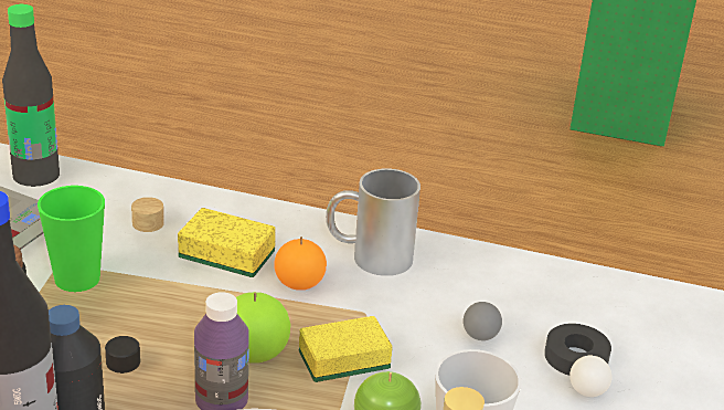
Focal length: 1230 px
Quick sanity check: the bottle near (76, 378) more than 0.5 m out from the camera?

yes

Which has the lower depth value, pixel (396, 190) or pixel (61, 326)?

That's pixel (61, 326).

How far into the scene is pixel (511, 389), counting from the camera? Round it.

Depth: 1.2 m.

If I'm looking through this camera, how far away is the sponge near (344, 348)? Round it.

The sponge near (344, 348) sits about 1.3 m away.

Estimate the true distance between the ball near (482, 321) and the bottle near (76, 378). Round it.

Straight line: 0.4 m.

